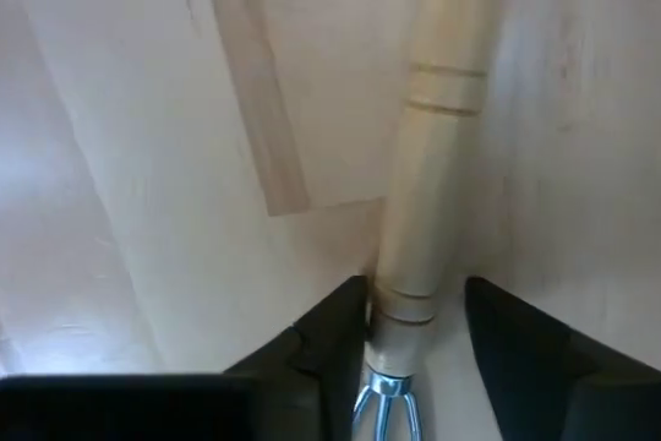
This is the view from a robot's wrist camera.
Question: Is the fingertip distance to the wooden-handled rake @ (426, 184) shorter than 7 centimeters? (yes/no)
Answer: yes

